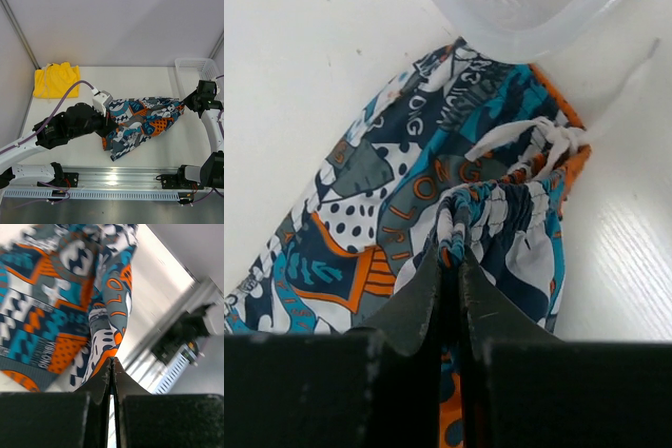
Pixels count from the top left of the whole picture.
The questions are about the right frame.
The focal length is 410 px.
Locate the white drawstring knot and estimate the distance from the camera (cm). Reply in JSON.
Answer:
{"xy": [560, 139], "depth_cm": 28.3}

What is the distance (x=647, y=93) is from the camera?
280mm

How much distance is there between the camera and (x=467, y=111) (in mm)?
316

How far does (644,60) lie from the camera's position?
0.278 m

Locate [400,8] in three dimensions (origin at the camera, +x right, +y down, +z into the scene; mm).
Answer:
(-41, -188, 358)

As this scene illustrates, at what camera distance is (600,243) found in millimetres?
311

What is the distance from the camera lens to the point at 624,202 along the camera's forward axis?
0.299 metres

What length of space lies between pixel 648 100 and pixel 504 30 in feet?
0.485

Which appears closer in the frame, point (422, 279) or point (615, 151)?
point (422, 279)

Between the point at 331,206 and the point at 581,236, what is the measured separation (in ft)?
0.749

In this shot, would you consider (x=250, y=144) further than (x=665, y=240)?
Yes

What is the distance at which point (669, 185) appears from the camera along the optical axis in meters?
0.283

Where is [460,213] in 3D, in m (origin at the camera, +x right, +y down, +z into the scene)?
(0.005, -0.005, 0.152)

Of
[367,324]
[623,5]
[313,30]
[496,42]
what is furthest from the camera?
[313,30]

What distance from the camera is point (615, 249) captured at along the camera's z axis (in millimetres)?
307

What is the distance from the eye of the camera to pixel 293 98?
427mm

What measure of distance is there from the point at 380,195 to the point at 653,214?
0.217 metres

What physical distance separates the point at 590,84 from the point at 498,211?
165 mm
